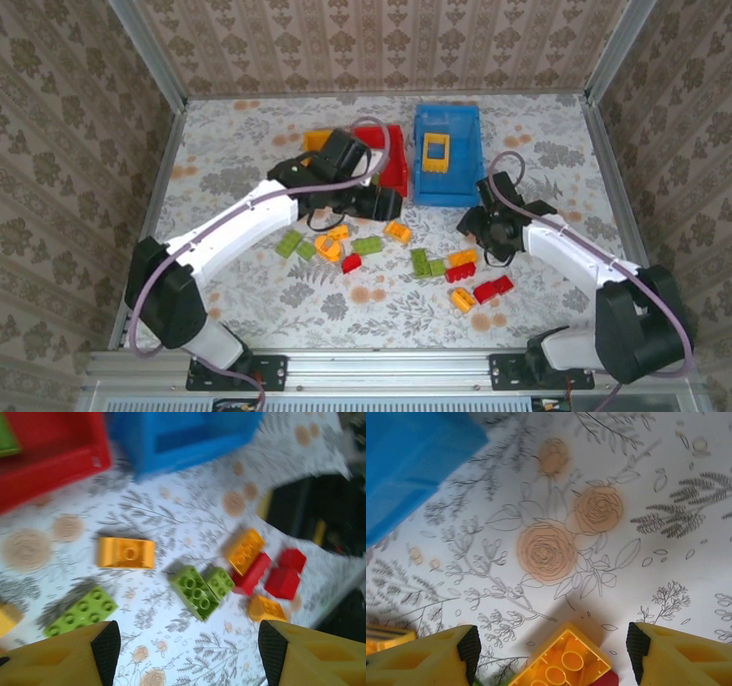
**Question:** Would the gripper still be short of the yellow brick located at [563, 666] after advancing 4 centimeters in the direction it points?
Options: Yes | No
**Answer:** No

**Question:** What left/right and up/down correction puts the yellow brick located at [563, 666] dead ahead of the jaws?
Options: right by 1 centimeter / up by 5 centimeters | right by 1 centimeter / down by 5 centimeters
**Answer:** right by 1 centimeter / down by 5 centimeters

